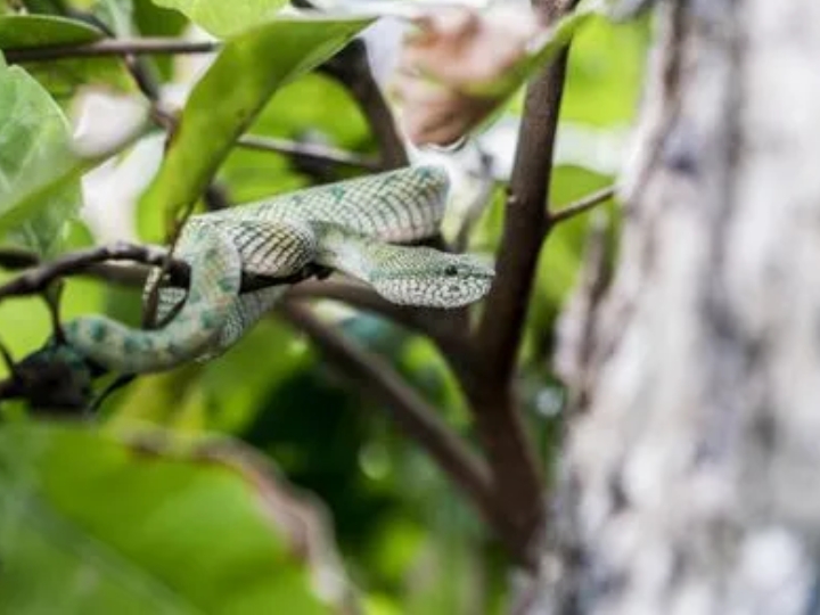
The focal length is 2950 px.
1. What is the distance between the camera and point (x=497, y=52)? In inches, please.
Approximately 26.3 in.
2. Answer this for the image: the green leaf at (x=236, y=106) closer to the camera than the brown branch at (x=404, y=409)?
Yes.
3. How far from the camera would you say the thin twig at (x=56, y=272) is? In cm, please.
Approximately 68.6 cm.
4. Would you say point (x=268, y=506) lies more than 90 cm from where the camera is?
No.
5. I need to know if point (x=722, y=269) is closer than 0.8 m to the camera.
Yes.
